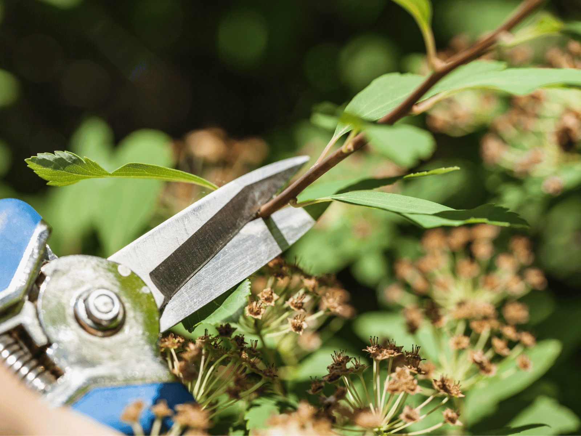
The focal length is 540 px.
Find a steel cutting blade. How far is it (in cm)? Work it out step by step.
Location: (204, 235)
Edge pixels: (145, 282), (307, 156)
Apparent size = √((307 - 145)² + (282 - 156)²) = 205 px
True size ≈ 5.0 cm
Distance from the camera = focal length · true size / apparent size = 540 · 5.0 / 205 = 13.2 cm
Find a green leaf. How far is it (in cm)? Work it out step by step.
Location: (430, 210)
Edge pixels: (321, 199), (526, 223)
Apparent size = √((526 - 321)² + (223 - 199)²) = 206 px
True size ≈ 4.9 cm
Distance from the camera = focal length · true size / apparent size = 540 · 4.9 / 206 = 12.8 cm
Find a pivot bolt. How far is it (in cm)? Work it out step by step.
Location: (100, 311)
Edge pixels: (77, 299), (121, 324)
Apparent size = √((121 - 77)² + (324 - 299)²) = 51 px
True size ≈ 1.1 cm
Distance from the camera = focal length · true size / apparent size = 540 · 1.1 / 51 = 11.6 cm
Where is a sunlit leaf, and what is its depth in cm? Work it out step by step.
Location: (90, 168)
Edge pixels: (27, 163), (215, 186)
Apparent size = √((215 - 27)² + (186 - 163)²) = 189 px
True size ≈ 4.5 cm
Distance from the camera = focal length · true size / apparent size = 540 · 4.5 / 189 = 12.9 cm
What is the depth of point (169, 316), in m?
0.129
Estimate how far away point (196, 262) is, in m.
0.134
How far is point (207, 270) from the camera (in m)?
0.134
